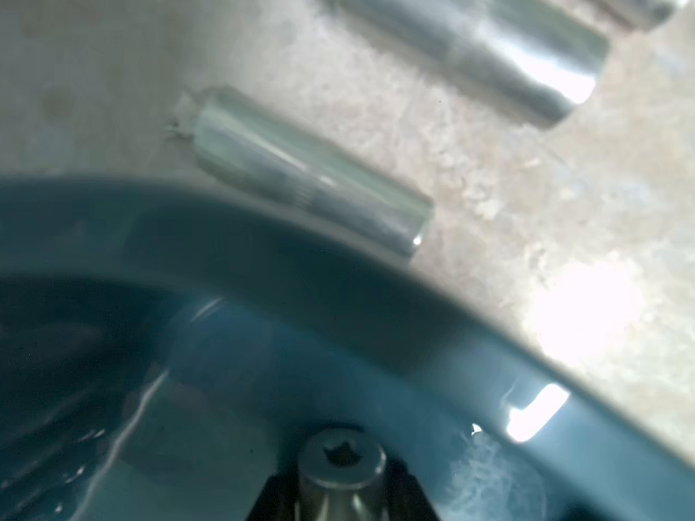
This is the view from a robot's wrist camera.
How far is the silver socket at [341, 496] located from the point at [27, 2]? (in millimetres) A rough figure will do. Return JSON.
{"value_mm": 125}

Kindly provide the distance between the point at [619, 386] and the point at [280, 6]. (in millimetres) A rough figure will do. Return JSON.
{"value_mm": 111}

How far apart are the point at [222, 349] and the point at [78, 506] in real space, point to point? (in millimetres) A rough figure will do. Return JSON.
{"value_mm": 65}

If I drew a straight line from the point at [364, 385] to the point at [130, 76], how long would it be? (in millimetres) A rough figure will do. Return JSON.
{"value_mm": 86}

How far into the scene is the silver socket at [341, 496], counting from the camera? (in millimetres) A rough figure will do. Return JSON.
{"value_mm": 76}

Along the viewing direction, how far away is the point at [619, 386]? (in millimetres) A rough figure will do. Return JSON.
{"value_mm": 86}

